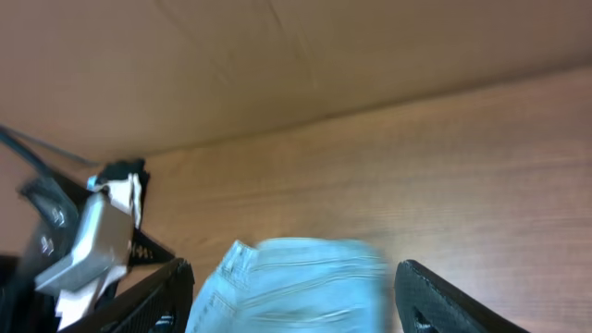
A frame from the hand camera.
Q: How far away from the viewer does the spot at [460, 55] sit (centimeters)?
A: 48.2 cm
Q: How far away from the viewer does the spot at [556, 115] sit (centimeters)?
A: 45.9 cm
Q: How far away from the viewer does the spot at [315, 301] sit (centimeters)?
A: 38.8 cm
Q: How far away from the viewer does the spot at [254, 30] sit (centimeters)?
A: 45.5 cm
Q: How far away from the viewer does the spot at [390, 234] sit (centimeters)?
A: 46.7 cm
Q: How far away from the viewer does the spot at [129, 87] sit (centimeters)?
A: 59.1 cm
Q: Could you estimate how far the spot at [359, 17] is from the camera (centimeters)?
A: 42.8 cm
